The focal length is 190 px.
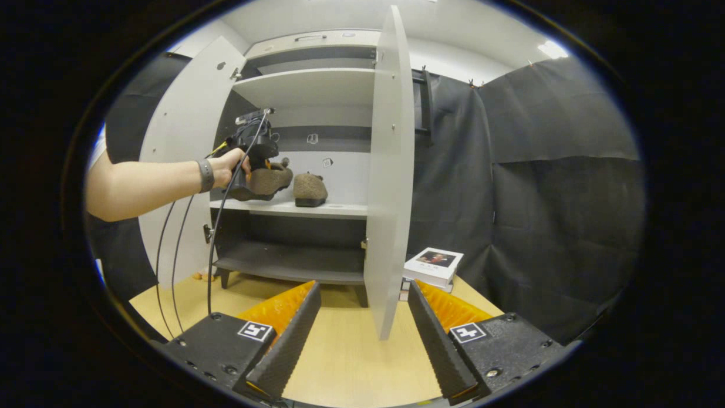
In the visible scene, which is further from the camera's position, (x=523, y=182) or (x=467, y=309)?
(x=523, y=182)

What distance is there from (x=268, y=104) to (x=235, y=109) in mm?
160

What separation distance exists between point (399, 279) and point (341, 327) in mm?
326

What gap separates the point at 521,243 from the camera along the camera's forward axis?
2.317 ft

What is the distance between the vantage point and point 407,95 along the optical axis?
0.576 ft

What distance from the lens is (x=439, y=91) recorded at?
2.891ft

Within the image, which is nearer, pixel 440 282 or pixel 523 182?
pixel 440 282

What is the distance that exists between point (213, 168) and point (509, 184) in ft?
3.838

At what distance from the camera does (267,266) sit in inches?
18.42

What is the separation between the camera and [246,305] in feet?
1.330

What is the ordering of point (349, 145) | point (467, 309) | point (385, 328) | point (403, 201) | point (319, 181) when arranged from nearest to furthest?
point (467, 309)
point (403, 201)
point (385, 328)
point (319, 181)
point (349, 145)

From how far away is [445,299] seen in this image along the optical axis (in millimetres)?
103

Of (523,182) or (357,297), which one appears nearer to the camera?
(357,297)

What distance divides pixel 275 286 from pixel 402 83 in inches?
27.73

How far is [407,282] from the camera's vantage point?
0.563 m

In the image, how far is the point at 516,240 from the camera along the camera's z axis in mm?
740

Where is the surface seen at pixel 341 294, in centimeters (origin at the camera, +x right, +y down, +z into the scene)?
(-6.8, 33.4, 54.5)

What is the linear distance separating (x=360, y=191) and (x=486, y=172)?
75.9cm

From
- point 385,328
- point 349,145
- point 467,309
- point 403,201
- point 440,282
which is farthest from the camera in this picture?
point 349,145

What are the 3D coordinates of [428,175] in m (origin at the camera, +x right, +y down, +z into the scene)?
(0.349, -0.176, 0.946)

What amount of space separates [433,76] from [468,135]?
1.667 feet

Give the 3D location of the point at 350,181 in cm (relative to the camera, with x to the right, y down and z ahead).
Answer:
(-4.3, -9.5, 68.0)

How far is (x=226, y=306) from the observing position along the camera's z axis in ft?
1.206
